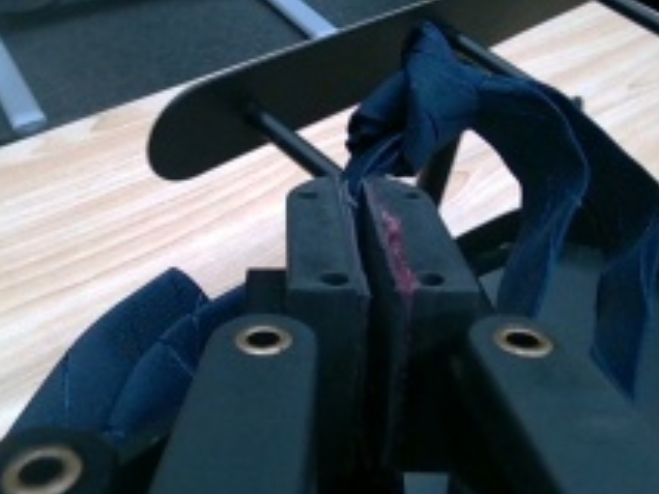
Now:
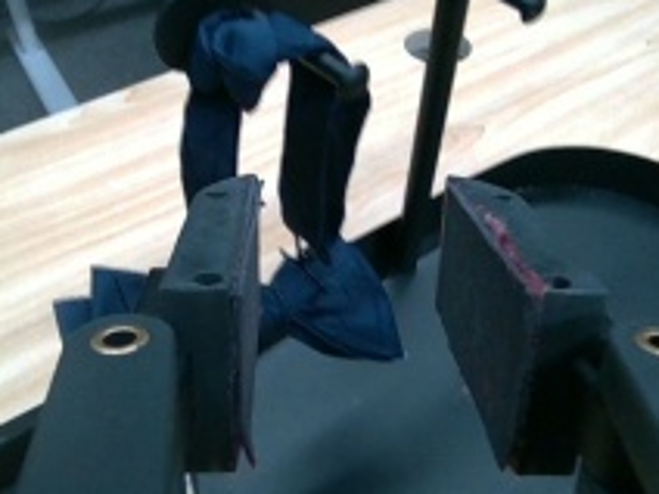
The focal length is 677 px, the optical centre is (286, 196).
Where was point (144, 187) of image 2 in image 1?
[111, 231]
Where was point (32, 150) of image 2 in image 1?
out of view
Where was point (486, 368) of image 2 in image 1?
on the gripper
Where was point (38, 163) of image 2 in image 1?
out of view
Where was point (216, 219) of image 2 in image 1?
on the gripper
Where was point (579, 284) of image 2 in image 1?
on the gripper
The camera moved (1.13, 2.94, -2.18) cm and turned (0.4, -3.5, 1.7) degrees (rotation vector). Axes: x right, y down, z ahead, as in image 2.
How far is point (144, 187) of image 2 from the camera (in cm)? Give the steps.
Same point in image 1: (111, 231)
Lens distortion: small
Without the rotation = (111, 231) rotated by (-0.4, 3.5, -1.7) degrees = (156, 240)
Parallax in y = 240 - 187 = 53 px
Pixels from centre = 240 - 196 = 44 px
Depth = (focal length * move down - pixels from centre * move ahead) / parallax = (677 * 2.94 - 44 * (-2.18)) / 53 = (1990.38 - (-95.92)) / 53 = 2086.3 / 53 = 39.4 cm
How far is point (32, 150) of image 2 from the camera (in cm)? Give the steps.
Same point in image 1: out of view, so can't triangulate
Depth by eye: about 42.7 cm
